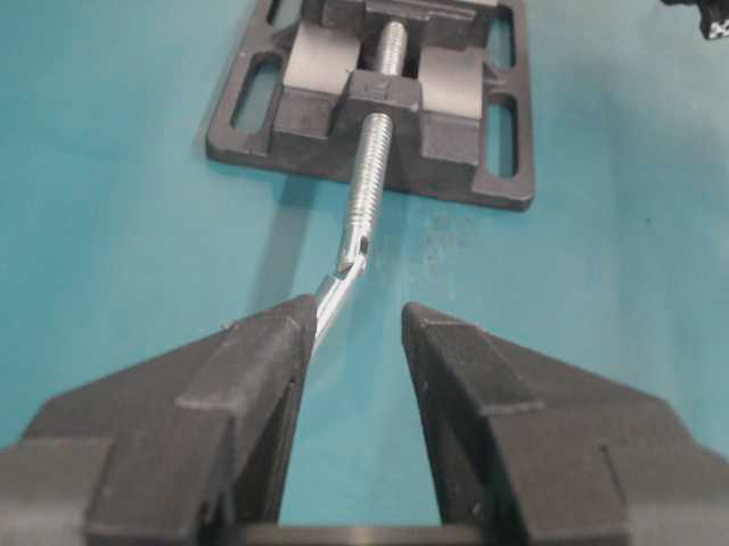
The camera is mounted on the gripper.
Tell me the distance from the viewpoint to the spot at pixel 87,137. Use inches. Digits only.
14.2
From the camera, how far is the spot at pixel 639,488? Use inches. Digits only.
3.5
Order the spot at pixel 395,403 and the spot at pixel 72,135 by distance to the camera: which is closest?
spot at pixel 395,403
